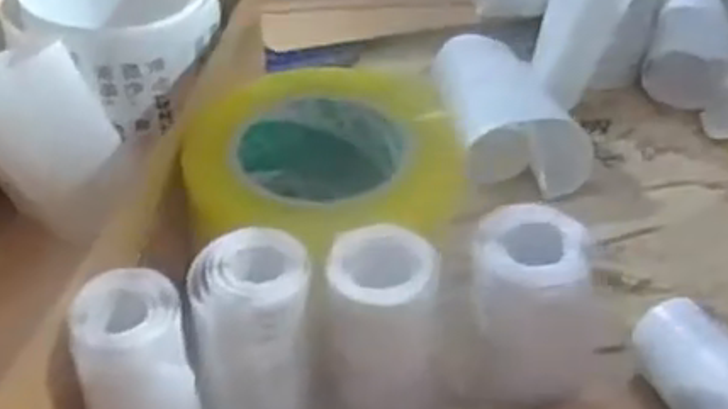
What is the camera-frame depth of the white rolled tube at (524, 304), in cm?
43.5
